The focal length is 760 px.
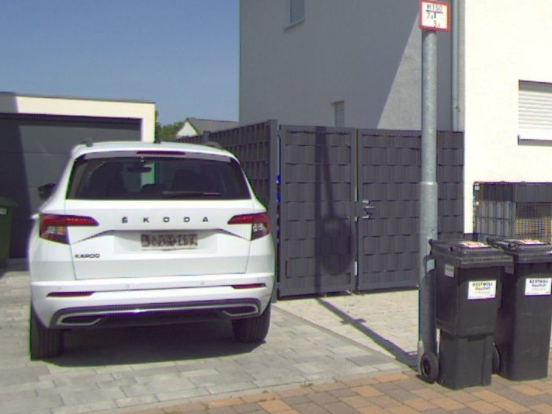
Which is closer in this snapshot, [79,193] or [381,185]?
[79,193]

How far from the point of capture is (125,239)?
227 inches

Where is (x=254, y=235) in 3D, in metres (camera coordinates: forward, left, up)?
(5.96, 0.14, -0.21)

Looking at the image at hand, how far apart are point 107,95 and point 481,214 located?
275 inches

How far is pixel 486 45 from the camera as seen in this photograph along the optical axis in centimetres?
933

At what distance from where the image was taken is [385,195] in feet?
29.6

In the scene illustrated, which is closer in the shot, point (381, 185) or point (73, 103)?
point (381, 185)

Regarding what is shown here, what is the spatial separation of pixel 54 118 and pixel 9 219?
1676 mm

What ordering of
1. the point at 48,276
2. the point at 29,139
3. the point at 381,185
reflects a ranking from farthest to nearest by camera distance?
the point at 29,139 → the point at 381,185 → the point at 48,276

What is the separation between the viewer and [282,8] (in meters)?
14.9

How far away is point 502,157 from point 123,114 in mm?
6778

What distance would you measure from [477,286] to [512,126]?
5170mm

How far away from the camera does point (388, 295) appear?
8.51 metres

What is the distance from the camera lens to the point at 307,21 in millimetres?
13657

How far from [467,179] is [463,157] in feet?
0.91

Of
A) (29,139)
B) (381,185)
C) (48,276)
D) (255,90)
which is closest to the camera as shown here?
(48,276)

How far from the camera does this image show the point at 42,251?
18.4ft

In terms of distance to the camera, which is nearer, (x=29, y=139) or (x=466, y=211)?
(x=466, y=211)

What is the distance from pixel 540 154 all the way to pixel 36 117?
8.03 metres

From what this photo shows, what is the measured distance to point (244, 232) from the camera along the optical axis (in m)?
5.83

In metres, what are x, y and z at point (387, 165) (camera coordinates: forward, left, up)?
(9.03, -1.32, 0.47)

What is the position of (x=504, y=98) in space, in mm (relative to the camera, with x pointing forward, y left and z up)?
(9499, -2939, 1347)

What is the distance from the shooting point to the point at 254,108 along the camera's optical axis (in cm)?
1633
